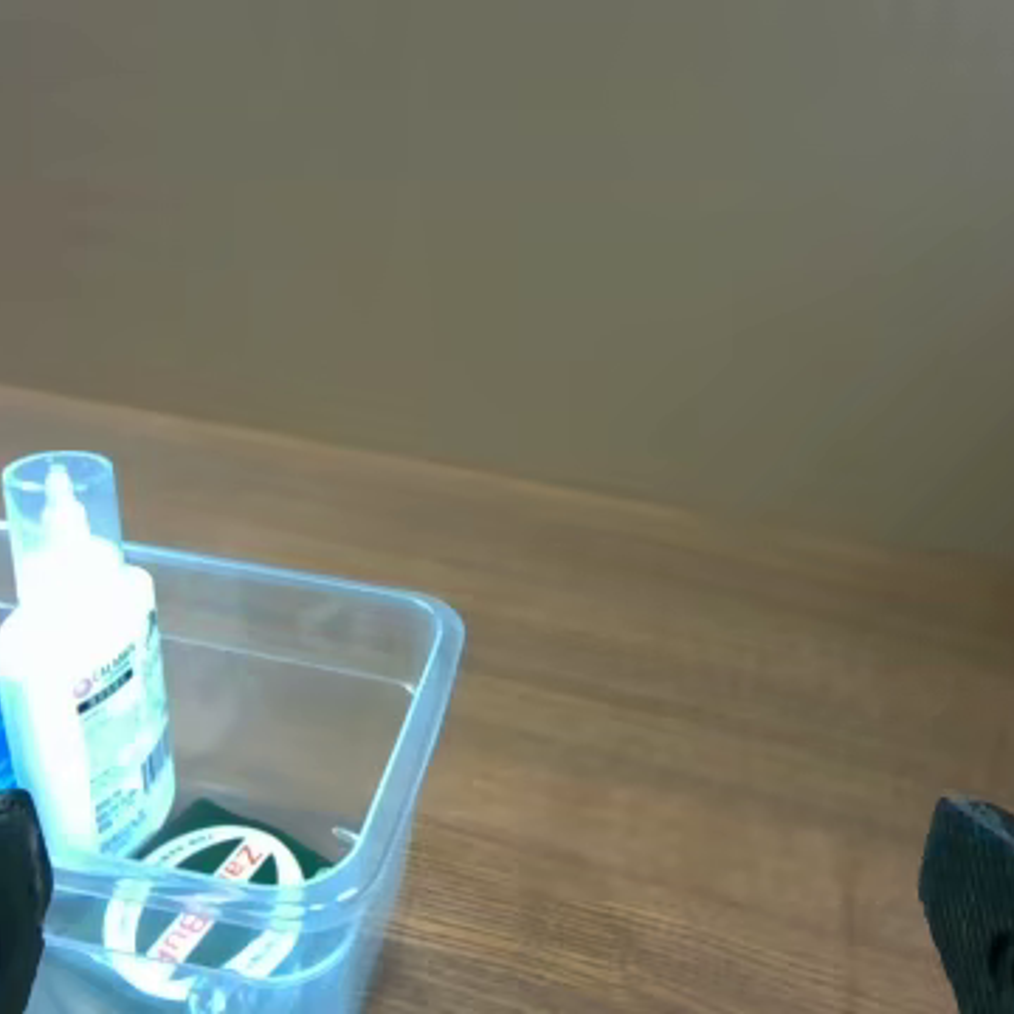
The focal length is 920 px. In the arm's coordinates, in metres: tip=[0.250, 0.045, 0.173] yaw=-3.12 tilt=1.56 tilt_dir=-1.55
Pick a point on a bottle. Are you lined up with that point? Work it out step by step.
Bottle: pixel (77, 646)
Where the gripper would land if lowered straight down: below the image
Error right in the image ≈ -0.117 m
Error up in the image ≈ 0.149 m
Image right, in the arm's axes = (cos(yaw), sin(yaw)) = (cos(-3.12), sin(-3.12)) = (-1.000, -0.022)
Image up, in the arm's axes = (-sin(yaw), cos(yaw)) = (0.022, -1.000)
Move = error right × image right + error up × image up = -0.117 × (-1.000, -0.022) + 0.149 × (0.022, -1.000) = (0.120, -0.146) m
Goal = tip + move = (0.250, 0.045) + (0.120, -0.146) = (0.370, -0.101) m
Length of the move = √(0.120² + (-0.146)²) = 0.189 m
Lined up (within 0.02 m)? 0.189 ≥ 0.02, so no
